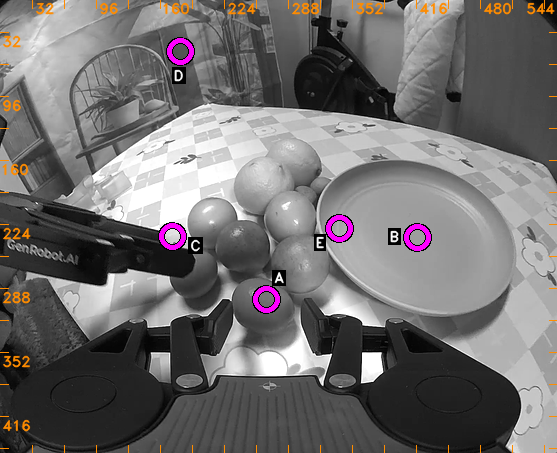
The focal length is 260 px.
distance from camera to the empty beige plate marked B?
21.2 cm.
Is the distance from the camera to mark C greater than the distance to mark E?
Yep.
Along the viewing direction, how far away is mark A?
15.0 cm.
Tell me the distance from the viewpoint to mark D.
76.4 cm.
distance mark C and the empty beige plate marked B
25.1 cm.
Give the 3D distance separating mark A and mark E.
11.5 cm.
